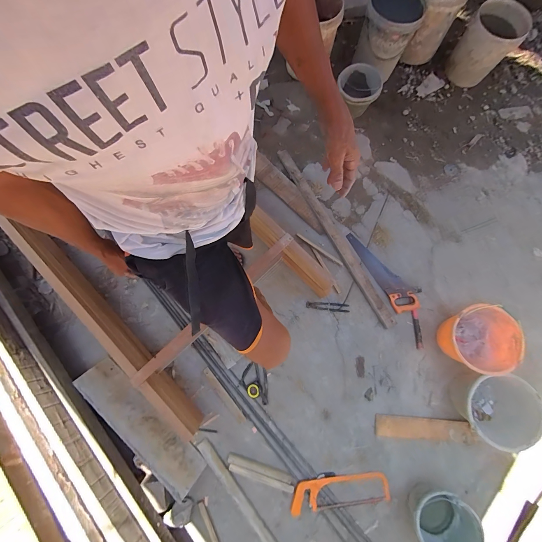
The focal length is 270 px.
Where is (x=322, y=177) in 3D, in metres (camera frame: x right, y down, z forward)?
(0.286, -0.525, 1.497)

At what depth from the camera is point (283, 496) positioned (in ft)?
3.921

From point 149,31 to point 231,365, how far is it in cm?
126.7

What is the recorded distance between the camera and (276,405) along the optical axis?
125.5 centimetres

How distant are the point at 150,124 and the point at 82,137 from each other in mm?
54

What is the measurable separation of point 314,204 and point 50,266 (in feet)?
4.179

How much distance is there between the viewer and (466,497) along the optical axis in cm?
116.0

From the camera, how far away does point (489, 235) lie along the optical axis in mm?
1435

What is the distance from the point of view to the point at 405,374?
1.297 m

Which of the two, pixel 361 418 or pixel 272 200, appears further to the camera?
pixel 272 200

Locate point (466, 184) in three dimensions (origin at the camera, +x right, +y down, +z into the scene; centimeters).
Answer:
(109.4, -48.3, 149.5)

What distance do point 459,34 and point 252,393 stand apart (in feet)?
7.744

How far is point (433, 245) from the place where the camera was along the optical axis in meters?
1.437

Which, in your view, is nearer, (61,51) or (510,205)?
(61,51)

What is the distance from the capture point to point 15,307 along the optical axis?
117.1 centimetres

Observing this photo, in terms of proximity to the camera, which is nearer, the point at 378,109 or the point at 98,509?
the point at 98,509

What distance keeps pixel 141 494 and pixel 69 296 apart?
83.2cm

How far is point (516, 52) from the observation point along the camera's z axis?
1.602 m

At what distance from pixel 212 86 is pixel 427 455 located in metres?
1.579

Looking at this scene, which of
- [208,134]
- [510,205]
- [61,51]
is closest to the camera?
[61,51]

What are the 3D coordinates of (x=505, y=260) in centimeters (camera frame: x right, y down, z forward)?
(124.2, -5.9, 143.1)

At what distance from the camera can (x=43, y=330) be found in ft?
3.962

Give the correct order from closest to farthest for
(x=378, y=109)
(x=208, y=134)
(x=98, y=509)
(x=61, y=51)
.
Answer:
1. (x=61, y=51)
2. (x=208, y=134)
3. (x=98, y=509)
4. (x=378, y=109)
